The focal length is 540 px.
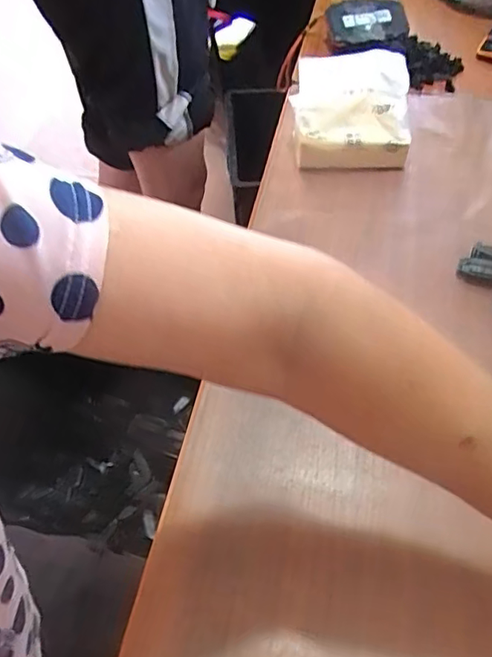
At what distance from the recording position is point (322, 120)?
2.214ft

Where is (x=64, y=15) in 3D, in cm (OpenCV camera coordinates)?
(-24.1, -42.1, 80.1)

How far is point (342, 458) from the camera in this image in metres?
0.405

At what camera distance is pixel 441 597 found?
0.343m

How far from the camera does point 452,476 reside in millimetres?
265

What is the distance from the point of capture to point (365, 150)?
67.1 centimetres

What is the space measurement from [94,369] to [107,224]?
37.79 inches

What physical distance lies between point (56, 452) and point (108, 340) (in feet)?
3.002

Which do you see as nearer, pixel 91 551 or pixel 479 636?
pixel 479 636

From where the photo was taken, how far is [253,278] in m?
0.238

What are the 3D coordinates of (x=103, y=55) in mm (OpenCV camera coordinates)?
(-192, -375, 811)

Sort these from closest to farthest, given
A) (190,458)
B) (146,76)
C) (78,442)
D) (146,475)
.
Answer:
(190,458), (146,76), (146,475), (78,442)

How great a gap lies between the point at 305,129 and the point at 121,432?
25.83 inches

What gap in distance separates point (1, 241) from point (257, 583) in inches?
10.72

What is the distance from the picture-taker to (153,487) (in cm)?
95.8

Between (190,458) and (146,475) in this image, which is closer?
(190,458)

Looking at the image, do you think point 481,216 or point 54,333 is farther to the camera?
point 481,216

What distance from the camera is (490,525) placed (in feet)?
1.224

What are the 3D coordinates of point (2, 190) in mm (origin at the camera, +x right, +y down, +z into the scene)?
(-83, -47, 203)

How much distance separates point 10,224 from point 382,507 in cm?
31.2

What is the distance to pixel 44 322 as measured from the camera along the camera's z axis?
215 millimetres

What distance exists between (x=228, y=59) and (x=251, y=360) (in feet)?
5.337

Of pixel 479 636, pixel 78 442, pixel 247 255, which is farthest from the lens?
pixel 78 442
